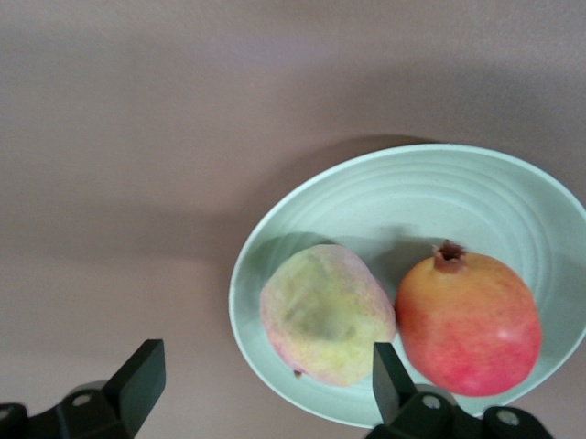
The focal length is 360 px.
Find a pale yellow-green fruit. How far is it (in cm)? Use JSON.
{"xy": [327, 314], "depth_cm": 18.0}
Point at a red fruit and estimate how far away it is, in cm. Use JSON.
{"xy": [470, 322], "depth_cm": 17.6}
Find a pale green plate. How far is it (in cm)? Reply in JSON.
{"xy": [412, 197], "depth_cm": 21.0}
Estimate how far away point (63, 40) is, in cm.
18.4
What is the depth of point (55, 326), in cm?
27.5
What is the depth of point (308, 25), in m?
0.175
